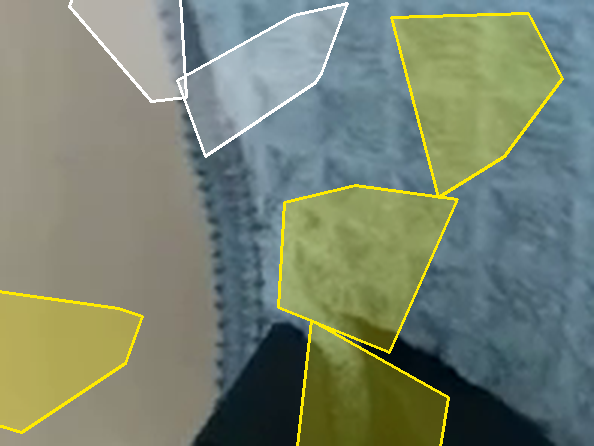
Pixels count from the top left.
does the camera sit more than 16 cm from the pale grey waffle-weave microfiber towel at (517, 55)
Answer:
No.
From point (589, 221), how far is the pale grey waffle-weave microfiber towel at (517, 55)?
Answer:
That's roughly 1.7 cm.
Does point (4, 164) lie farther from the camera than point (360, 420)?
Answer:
Yes.
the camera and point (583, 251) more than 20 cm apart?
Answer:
No.
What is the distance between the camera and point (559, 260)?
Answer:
9.4 cm from the camera.
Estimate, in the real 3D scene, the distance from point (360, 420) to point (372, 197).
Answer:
Around 2.4 cm, point to point.
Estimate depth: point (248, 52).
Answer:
It's roughly 9.5 cm from the lens.
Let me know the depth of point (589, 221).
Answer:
Maybe 9.4 cm.
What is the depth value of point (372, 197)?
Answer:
9.5 cm from the camera.
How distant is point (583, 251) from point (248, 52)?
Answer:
3.8 cm or so.
